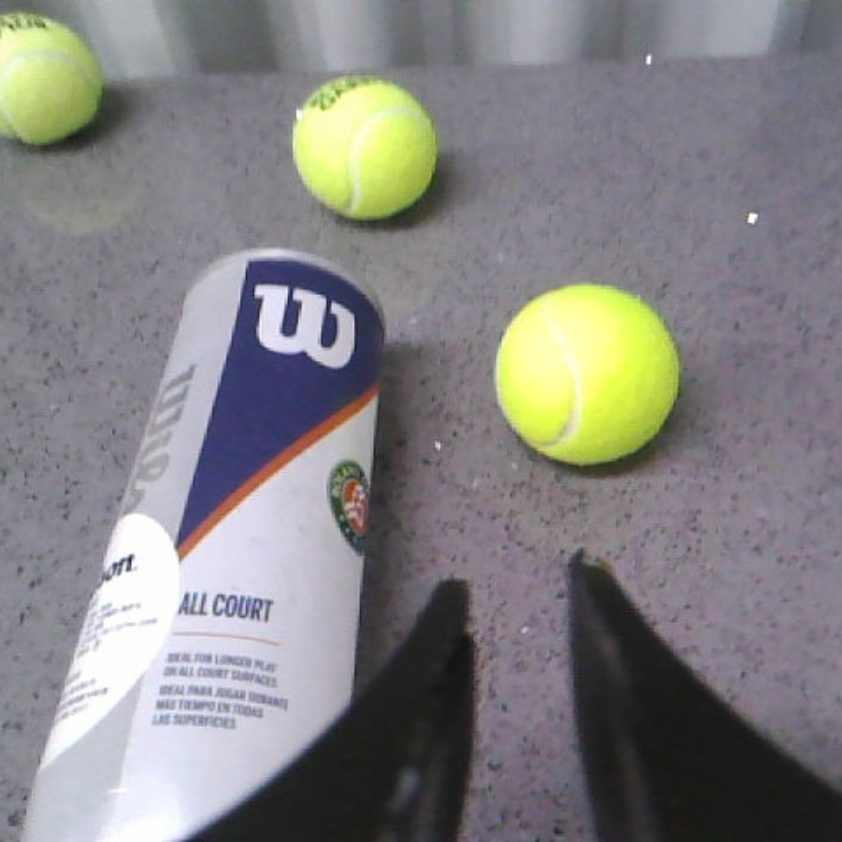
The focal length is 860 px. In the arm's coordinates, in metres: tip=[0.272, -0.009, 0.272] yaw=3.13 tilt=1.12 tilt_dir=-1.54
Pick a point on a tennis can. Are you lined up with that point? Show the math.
Tennis can: pixel (230, 542)
Spot straight below the gripper: below the image
Error right in the image ≈ -0.080 m
Error up in the image ≈ 0.068 m
Image right, in the arm's axes = (cos(yaw), sin(yaw)) = (cos(3.13), sin(3.13)) = (-1.000, 0.012)
Image up, in the arm's axes = (-sin(yaw), cos(yaw)) = (-0.012, -1.000)
Move = error right * image right + error up * image up = -0.080 * (-1.000, 0.012) + 0.068 * (-0.012, -1.000) = (0.079, -0.069) m
Target = tip + move = (0.272, -0.009) + (0.079, -0.069) = (0.351, -0.078) m
Length of the move = sqrt(0.079^2 + (-0.069)^2) = 0.105 m
Lined up (within 0.02 m)? 0.105 >= 0.02, so no
